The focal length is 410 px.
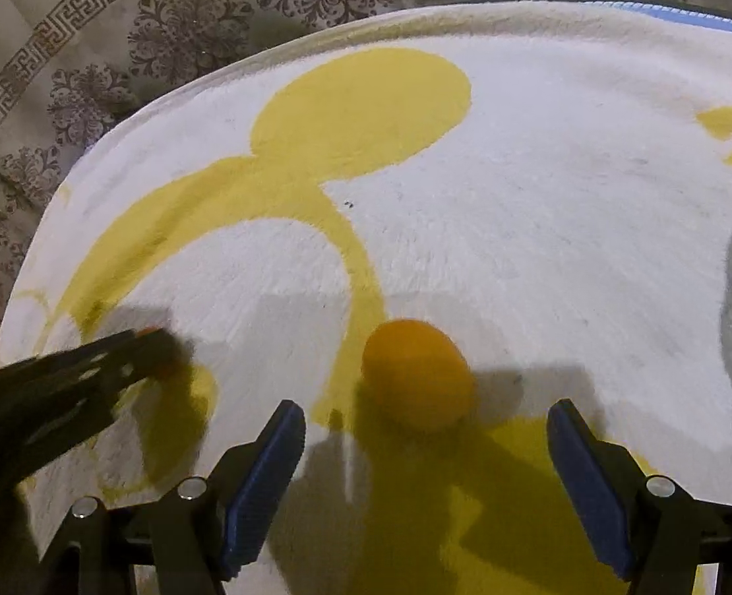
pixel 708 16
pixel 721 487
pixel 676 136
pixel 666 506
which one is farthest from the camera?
pixel 708 16

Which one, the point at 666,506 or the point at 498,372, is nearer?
the point at 666,506

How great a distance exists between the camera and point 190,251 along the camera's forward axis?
230 mm

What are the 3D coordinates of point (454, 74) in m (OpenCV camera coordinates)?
(0.052, -0.142, 0.225)

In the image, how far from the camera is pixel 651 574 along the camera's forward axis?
4.3 centimetres

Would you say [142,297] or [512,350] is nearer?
[512,350]

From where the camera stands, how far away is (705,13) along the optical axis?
197 mm

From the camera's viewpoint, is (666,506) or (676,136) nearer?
(666,506)

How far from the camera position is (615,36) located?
185 millimetres

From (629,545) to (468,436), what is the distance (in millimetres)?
85

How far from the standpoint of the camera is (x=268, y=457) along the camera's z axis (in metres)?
0.093

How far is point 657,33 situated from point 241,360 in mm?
315

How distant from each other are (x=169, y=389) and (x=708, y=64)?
0.371 m

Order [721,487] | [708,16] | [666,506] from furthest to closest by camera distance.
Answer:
[708,16], [721,487], [666,506]

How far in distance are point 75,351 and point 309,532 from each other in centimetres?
14.3

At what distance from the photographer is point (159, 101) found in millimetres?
340

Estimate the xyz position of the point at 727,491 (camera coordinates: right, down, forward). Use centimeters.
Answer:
(12.6, 7.1, 8.8)

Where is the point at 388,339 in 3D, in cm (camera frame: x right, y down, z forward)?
(0.7, 1.4, 13.5)

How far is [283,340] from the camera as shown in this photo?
184 mm

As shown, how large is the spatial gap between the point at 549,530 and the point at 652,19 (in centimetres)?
30.2

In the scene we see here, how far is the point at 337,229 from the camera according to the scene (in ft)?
0.646

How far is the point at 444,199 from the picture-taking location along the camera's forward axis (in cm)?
18.3

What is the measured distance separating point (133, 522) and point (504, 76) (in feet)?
0.876
